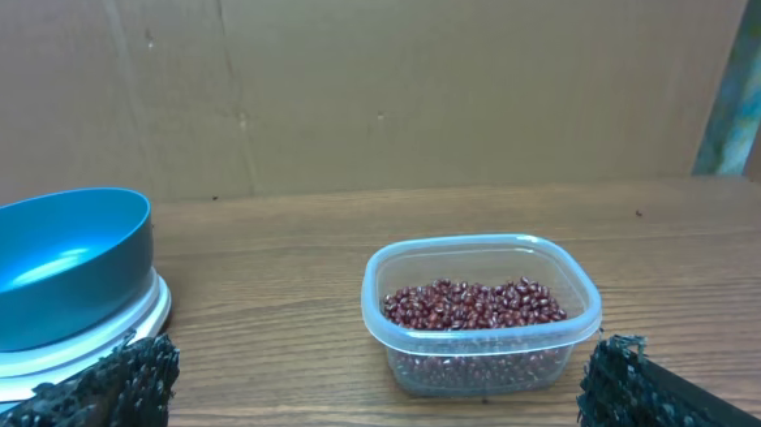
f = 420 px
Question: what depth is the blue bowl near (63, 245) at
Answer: 39.7 centimetres

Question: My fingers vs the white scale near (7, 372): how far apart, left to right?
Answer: left 26.5 centimetres

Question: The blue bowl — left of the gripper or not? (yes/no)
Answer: yes

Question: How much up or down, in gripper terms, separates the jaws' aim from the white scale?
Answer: down 15.7 centimetres

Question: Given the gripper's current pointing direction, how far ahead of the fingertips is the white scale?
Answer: 14.5 centimetres

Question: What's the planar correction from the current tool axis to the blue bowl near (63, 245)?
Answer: left 30.7 centimetres and down 12.7 centimetres

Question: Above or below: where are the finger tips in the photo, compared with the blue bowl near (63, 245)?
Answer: below

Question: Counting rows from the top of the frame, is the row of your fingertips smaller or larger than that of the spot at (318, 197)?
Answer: larger

